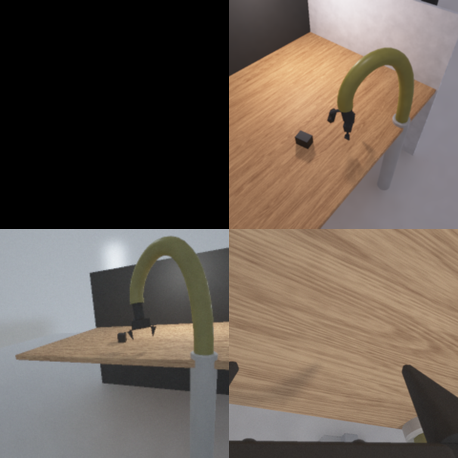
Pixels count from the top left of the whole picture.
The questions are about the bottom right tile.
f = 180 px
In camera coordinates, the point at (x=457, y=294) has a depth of 6 in.
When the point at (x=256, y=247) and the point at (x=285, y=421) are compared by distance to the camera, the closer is the point at (x=256, y=247).
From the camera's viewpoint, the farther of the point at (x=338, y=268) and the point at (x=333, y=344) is the point at (x=333, y=344).
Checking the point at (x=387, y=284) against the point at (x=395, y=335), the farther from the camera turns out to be the point at (x=395, y=335).
